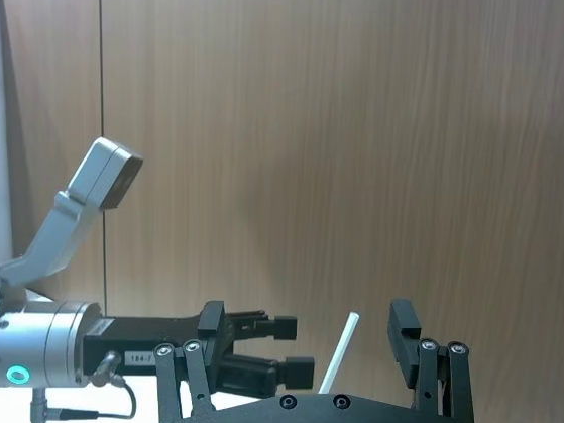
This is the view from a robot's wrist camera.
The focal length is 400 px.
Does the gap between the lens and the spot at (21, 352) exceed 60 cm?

no

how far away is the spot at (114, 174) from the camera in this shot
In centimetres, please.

approximately 24.6 cm

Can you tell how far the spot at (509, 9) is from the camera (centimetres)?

approximately 33.7 cm

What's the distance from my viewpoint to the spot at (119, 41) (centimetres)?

approximately 62.0 cm

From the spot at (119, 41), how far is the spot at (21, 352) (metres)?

approximately 0.525 m

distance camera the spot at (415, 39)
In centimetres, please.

approximately 38.1 cm

